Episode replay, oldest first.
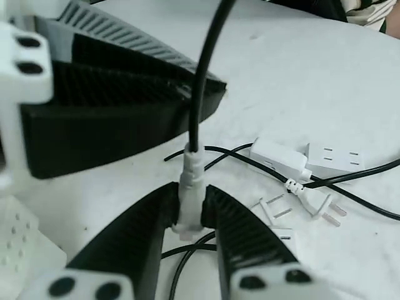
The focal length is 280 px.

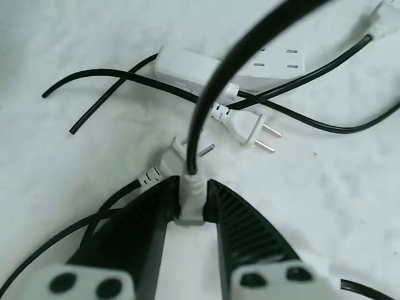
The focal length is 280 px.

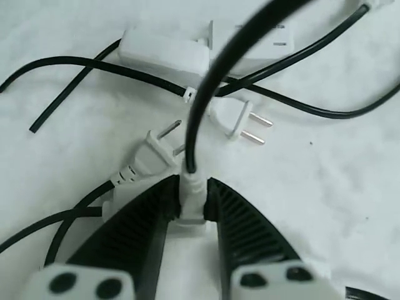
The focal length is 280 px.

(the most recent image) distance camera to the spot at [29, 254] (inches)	6
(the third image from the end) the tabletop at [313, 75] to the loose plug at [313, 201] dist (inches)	8
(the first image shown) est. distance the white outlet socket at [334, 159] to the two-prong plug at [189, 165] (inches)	8
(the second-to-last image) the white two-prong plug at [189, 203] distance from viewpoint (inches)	5
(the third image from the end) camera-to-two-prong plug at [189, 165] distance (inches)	4
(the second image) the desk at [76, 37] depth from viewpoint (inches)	9
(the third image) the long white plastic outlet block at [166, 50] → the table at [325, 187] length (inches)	5
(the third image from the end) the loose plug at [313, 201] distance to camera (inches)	10
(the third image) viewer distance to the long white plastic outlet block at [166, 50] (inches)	6
